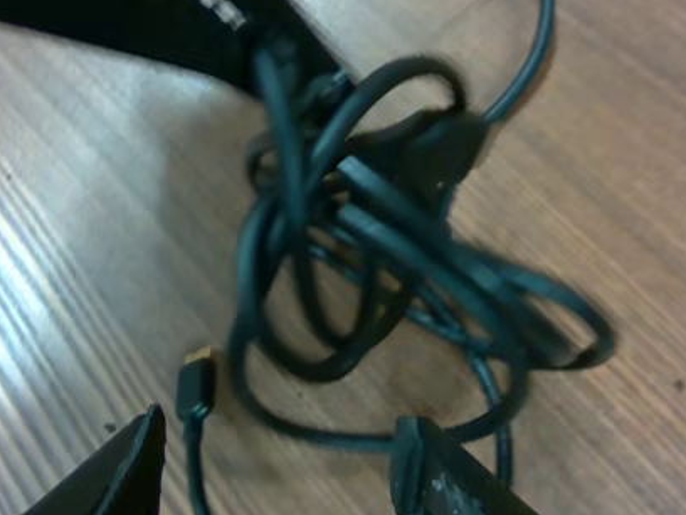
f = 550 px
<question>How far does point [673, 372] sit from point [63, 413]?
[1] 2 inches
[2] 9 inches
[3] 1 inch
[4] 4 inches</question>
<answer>2</answer>
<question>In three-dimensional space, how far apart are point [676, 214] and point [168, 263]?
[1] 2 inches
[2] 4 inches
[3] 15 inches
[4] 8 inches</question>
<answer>4</answer>
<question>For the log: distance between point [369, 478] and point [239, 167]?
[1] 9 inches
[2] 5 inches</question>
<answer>2</answer>
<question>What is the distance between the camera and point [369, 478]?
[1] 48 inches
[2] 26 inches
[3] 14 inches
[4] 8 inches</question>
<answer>4</answer>
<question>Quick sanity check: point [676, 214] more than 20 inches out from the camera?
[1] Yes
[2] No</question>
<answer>2</answer>
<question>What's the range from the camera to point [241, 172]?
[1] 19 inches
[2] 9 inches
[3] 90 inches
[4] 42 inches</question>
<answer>2</answer>
